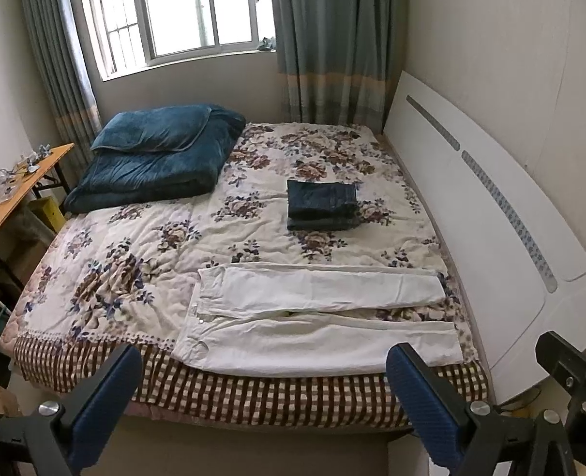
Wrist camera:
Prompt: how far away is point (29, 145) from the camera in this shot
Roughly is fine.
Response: 45 inches.

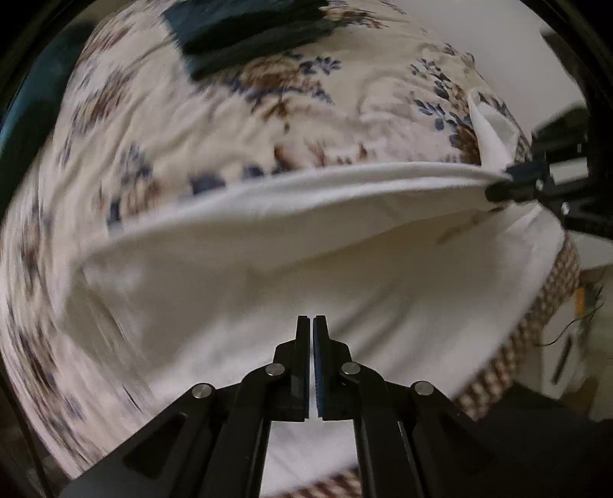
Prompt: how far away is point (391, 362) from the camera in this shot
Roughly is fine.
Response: 10 inches.

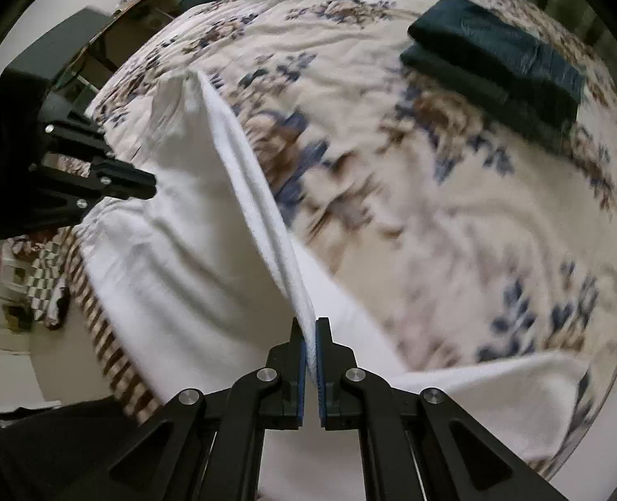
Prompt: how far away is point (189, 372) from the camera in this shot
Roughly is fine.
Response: 10 inches.

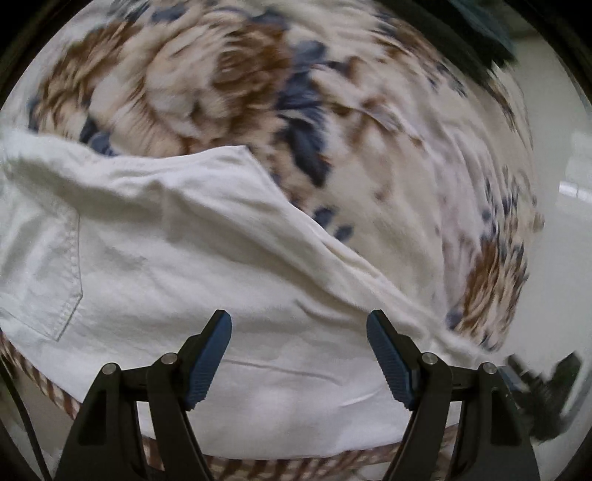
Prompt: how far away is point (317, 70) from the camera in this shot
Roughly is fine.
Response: 6 inches.

